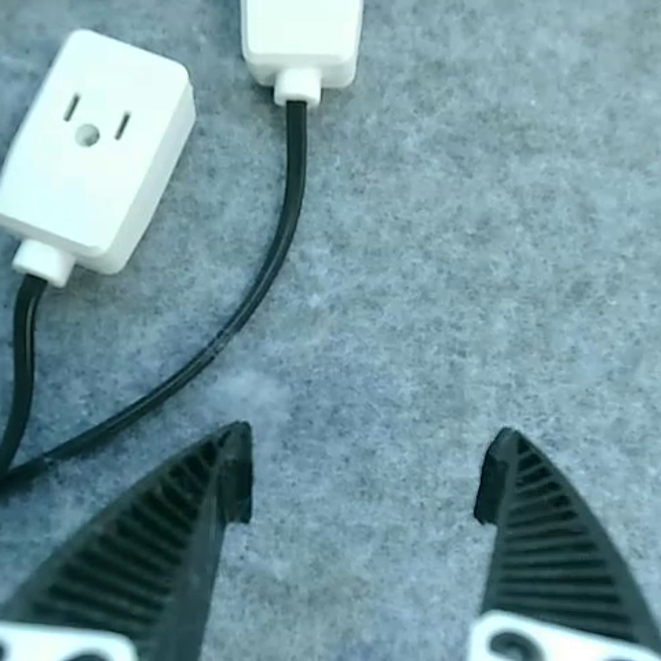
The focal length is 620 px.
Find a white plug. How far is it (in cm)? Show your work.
Pixel: (101, 137)
Edges: (38, 276), (140, 50)
Size in pixels = sqrt((140 - 38)**2 + (276 - 50)**2) = 248 px
True size ~ 5.9 cm
Distance from the camera = focal length * true size / size in pixels = 620 * 5.9 / 248 = 14.8 cm
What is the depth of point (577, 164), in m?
0.17
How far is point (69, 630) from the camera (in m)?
0.08
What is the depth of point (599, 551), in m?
0.09
